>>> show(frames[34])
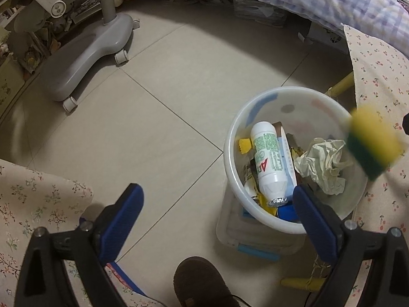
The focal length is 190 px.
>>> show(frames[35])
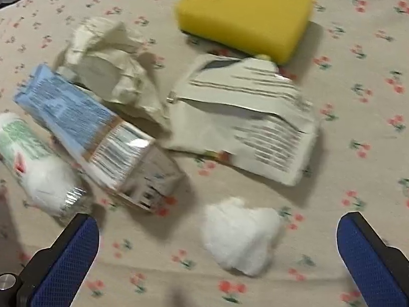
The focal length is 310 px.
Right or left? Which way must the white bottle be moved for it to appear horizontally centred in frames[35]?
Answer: Right.
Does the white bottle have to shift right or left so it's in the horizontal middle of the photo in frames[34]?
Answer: Left.
